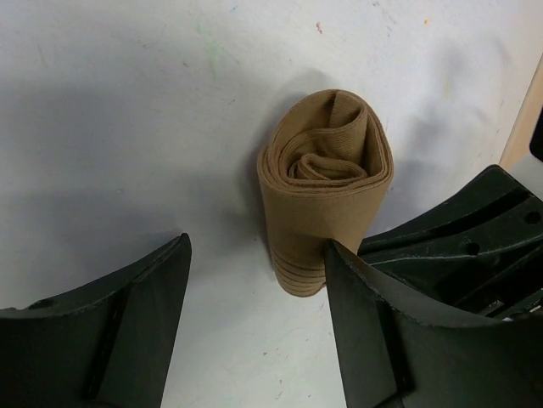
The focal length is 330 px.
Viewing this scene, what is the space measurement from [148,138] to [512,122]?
0.462 metres

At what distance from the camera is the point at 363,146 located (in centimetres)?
15.6

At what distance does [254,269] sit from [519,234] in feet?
0.465

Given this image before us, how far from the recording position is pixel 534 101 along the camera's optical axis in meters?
0.416

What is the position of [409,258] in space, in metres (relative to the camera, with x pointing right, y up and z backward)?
(0.076, -0.029, -0.181)

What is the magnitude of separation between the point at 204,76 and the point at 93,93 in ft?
0.143

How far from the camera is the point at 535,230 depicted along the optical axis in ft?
0.548

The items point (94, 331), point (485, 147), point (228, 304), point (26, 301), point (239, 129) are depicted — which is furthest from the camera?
point (485, 147)

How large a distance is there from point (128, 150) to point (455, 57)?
268 millimetres

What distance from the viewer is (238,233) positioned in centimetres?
17.5

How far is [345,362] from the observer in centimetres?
10.9

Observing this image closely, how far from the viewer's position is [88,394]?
7.3cm

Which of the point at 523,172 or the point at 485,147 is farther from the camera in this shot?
the point at 485,147

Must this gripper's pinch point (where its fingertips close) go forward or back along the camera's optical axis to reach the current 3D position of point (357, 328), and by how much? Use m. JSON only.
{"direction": "back", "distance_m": 0.055}

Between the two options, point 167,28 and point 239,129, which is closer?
point 167,28

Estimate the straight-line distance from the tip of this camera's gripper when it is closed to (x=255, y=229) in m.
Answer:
0.034

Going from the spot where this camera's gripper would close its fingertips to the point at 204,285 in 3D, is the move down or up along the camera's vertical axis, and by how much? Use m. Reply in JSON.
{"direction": "down", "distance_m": 0.023}

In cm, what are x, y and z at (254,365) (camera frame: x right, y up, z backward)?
(-1.0, -10.7, -22.2)

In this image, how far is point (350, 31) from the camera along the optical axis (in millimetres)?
181

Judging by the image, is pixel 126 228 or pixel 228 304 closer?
pixel 126 228

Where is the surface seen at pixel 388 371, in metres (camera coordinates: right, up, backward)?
(0.025, -0.035, -0.070)

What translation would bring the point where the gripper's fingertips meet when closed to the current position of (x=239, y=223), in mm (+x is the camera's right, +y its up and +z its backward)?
(-10, 9, -24)

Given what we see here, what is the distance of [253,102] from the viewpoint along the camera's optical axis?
0.155 metres

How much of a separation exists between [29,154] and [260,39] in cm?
10.2

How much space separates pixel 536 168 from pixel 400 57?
107 millimetres

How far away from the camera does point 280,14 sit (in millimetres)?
149

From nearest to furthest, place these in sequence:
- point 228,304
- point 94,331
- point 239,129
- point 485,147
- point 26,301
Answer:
point 94,331
point 26,301
point 239,129
point 228,304
point 485,147
